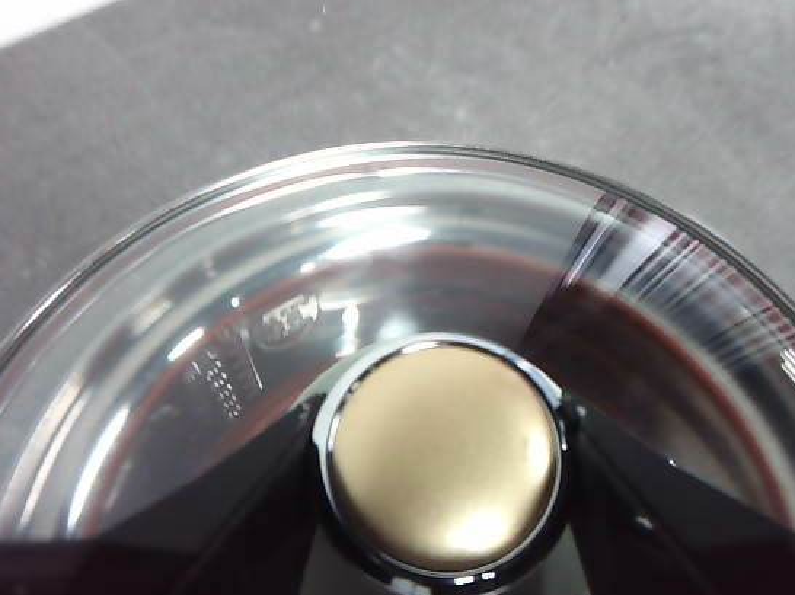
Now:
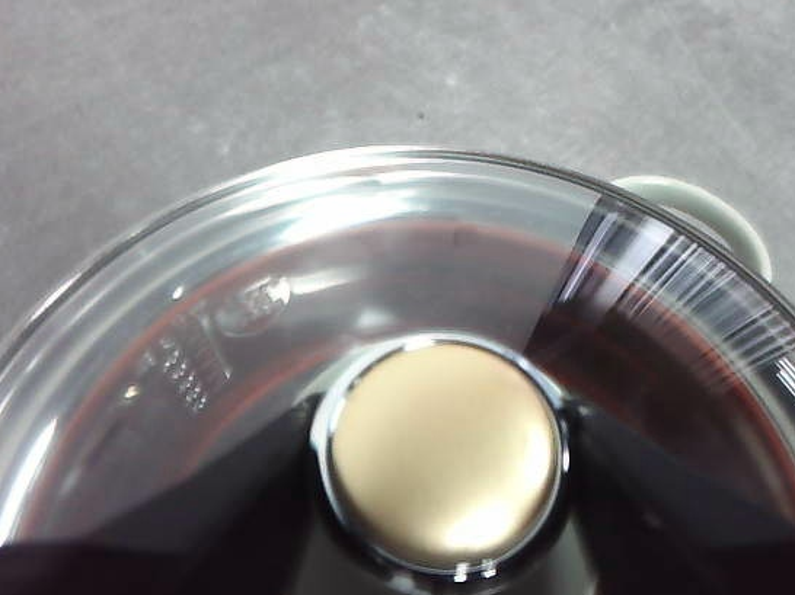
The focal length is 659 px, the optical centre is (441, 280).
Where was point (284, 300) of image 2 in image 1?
[313, 316]
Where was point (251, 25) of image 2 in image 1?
[274, 64]
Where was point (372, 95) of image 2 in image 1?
[386, 128]
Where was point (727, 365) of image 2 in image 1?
[703, 368]
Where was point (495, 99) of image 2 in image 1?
[501, 132]
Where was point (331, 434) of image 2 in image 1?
moved
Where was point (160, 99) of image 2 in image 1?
[191, 132]
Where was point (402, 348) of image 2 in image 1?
moved
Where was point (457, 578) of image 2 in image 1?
moved
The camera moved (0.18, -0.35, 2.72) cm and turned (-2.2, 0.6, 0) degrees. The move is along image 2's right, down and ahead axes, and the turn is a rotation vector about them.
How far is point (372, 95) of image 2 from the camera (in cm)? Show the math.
In image 1: (386, 128)
Lens distortion: small
With the camera's turn undone = (386, 128) rotated by (2.2, -0.6, 0) degrees = (378, 101)
Disparity in x = 378 - 372 = 6 px, too small to triangulate
Estimated depth: about 44.3 cm
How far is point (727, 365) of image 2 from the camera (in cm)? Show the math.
In image 1: (703, 368)
Lens distortion: small
With the camera's turn undone = (703, 368) rotated by (2.2, -0.6, 0) degrees = (694, 342)
Disparity in x = 694 - 727 = -33 px
Pixels from centre = 694 - 441 = 253 px
Depth = (focal length * move right - pixels from centre * move ahead) / disparity = (659 * 0.18 - 253 * 2.72) / (-33) = (118.62 - 688.16) / (-33) = -569.54 / (-33) = 17.3 cm
